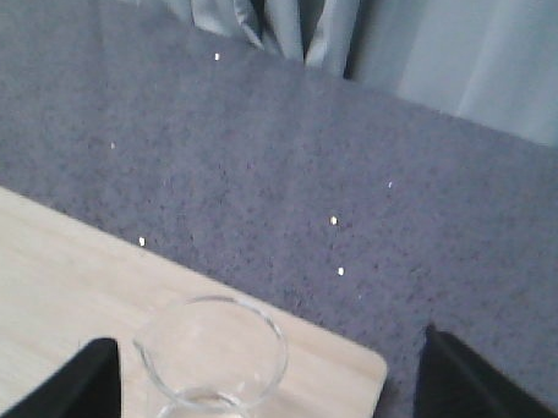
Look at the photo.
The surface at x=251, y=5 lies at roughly 58.4 centimeters from the camera.
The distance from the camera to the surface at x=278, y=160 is 44.8 centimeters.
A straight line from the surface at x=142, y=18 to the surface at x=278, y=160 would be 26.7 centimeters long.
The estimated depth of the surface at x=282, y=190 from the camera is 41.8 centimeters.
